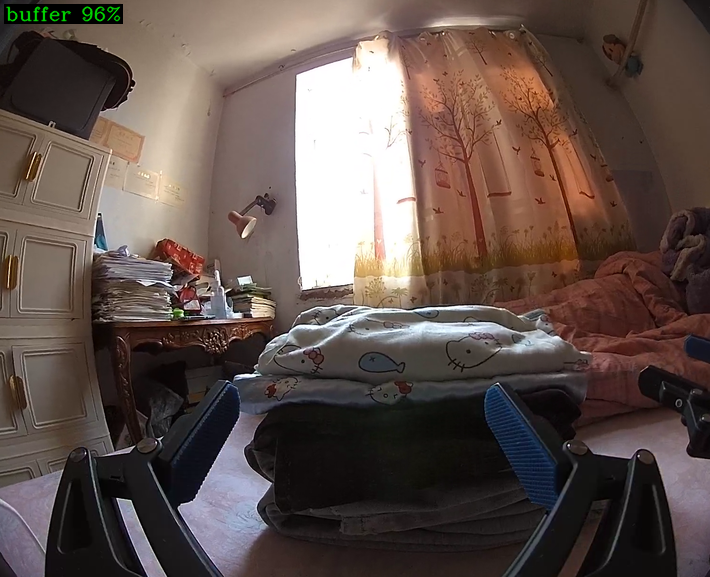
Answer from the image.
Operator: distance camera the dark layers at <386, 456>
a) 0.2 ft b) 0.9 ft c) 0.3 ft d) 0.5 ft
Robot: d
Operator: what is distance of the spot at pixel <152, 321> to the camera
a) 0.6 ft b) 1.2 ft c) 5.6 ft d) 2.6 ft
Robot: d
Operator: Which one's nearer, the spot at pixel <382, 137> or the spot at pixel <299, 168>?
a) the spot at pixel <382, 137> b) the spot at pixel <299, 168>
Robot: a
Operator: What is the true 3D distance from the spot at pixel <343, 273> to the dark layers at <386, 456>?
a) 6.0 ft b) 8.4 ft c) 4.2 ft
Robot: c
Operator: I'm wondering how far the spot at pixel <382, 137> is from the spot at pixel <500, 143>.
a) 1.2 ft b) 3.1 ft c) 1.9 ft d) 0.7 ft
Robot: c
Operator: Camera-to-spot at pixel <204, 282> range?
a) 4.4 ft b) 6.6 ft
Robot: a
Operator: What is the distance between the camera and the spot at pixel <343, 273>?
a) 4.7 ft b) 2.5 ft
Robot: a
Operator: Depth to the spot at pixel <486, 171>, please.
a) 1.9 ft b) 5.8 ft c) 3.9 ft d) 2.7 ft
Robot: c
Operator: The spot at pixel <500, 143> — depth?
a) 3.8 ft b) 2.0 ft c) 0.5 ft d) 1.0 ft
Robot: a
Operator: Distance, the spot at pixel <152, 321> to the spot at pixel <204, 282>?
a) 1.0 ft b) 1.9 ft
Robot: b
